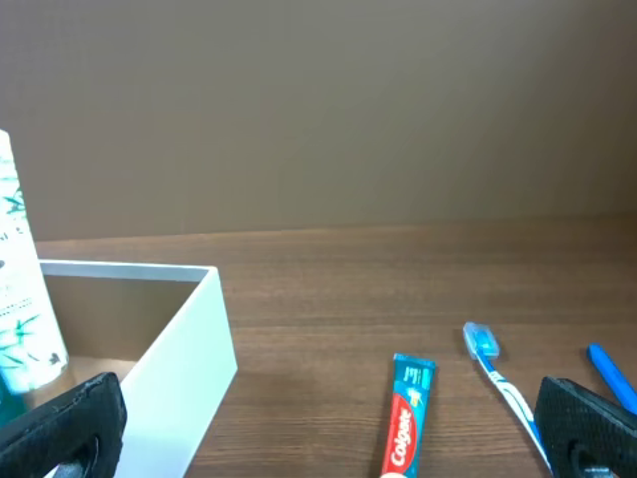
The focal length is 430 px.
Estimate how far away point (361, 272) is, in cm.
51.3
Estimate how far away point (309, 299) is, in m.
0.464
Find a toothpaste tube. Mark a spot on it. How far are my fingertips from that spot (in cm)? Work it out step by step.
Where the fingertips would meet: at (340, 395), depth ≈ 9.5 cm
Toothpaste tube: at (414, 369), depth ≈ 34.8 cm
Forward = object depth − fingertip depth = 34.8 − 9.5 = 25.3 cm
Right of the fingertips ≈ 6.0 cm
Down from the fingertips ≈ 7.2 cm
Straight-line distance = √(forward² + right² + down²) = √(25.3² + 6.0² + 7.2²) = 27.0 cm
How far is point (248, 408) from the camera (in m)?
0.332
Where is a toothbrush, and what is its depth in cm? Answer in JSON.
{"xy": [482, 344], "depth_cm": 37.3}
